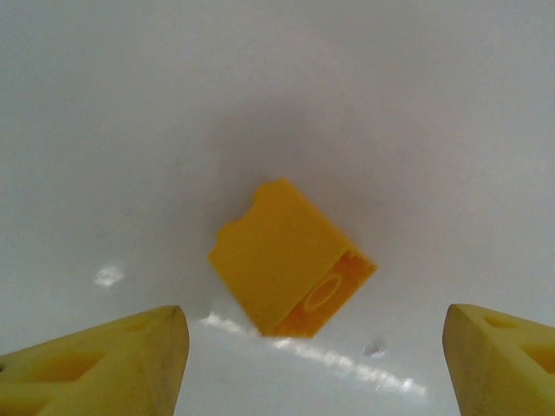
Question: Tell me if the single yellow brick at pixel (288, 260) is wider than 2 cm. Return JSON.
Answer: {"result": true}

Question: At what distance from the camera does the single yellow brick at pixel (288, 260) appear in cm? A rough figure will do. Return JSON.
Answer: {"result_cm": 9}

